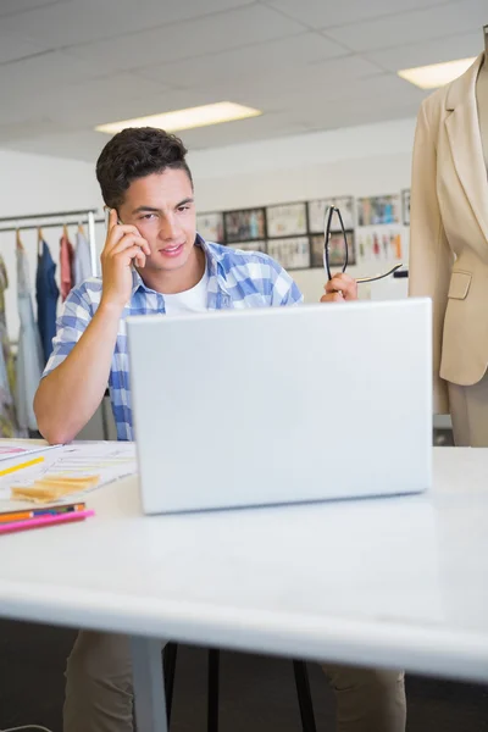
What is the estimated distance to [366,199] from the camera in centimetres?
773

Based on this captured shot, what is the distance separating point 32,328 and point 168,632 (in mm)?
3993

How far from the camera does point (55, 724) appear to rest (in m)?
1.87

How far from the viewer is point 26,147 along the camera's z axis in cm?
726

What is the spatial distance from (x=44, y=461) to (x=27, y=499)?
29 cm

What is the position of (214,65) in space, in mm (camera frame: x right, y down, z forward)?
(-179, -1799, 4891)

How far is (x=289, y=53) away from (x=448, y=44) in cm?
94

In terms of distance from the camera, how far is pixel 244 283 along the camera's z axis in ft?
5.73

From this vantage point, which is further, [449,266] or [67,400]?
[449,266]

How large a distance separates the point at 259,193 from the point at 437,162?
6667mm

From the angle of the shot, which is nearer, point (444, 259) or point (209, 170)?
point (444, 259)

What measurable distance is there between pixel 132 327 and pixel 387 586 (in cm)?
36

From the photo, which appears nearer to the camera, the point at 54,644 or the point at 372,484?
the point at 372,484

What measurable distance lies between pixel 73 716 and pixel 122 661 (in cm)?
12

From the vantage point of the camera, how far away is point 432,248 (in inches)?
75.2

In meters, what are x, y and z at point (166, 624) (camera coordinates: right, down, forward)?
(-0.06, 0.19, 0.60)

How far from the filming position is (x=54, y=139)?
6.95m

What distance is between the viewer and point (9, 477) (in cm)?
113

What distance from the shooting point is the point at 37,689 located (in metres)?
2.06

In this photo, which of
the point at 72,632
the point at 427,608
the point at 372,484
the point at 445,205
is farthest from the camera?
the point at 72,632

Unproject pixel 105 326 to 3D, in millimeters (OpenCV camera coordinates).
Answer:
(-243, -70, 1435)

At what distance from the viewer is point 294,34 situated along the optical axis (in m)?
4.37

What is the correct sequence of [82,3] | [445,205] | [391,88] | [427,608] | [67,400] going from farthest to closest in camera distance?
[391,88]
[82,3]
[445,205]
[67,400]
[427,608]
